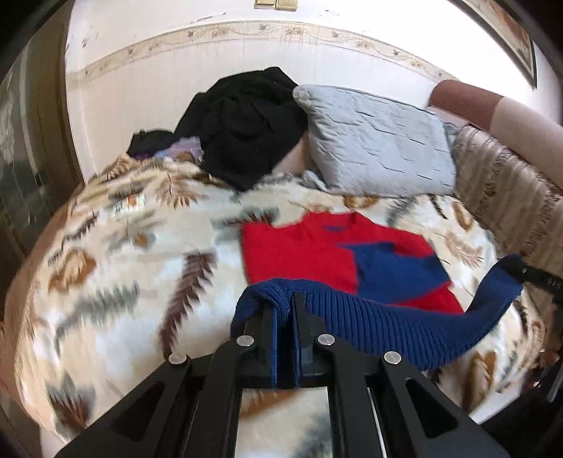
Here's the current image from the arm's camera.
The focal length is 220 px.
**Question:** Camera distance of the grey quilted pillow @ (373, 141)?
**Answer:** 52.9 centimetres

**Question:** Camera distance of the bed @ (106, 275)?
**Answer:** 30.0 centimetres

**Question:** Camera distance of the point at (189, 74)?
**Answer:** 64.5 centimetres

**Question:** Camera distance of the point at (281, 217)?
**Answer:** 47.8 centimetres

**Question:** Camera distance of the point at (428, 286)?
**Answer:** 31.7 centimetres

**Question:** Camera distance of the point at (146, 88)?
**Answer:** 64.0 centimetres

